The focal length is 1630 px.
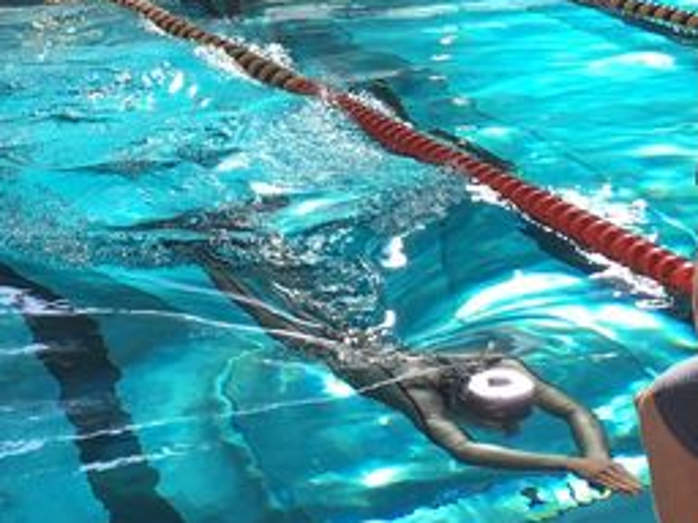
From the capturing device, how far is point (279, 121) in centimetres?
580

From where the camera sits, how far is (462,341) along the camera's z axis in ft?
12.5

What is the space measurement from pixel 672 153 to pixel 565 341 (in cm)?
191

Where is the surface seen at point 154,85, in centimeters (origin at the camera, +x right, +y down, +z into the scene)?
(-78, -70, 651)

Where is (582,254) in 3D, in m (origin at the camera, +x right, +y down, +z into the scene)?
(0.62, -0.02, 4.35)

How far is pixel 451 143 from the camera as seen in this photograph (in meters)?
5.66

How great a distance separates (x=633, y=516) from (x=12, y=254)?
7.21 feet

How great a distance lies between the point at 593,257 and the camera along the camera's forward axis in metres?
4.32

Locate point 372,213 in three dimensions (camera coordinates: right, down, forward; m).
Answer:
(0.07, -0.14, 4.72)

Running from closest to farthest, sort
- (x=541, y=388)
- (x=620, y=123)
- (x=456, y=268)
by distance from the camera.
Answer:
1. (x=541, y=388)
2. (x=456, y=268)
3. (x=620, y=123)

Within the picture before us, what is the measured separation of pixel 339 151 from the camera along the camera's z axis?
5380 mm

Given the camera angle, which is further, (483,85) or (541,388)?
(483,85)

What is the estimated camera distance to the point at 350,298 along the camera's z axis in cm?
411

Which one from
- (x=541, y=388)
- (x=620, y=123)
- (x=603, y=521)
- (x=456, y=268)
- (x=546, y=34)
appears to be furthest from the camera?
(x=546, y=34)

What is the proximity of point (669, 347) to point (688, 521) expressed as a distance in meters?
2.07

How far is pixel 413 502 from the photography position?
297 cm

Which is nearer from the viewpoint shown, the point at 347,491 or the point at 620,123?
the point at 347,491

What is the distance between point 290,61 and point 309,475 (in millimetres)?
4094

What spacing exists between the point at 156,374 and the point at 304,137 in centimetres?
205

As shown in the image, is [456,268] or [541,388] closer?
[541,388]

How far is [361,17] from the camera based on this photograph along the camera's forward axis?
801cm

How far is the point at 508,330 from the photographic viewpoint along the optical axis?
3854mm

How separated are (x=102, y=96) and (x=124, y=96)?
8 centimetres
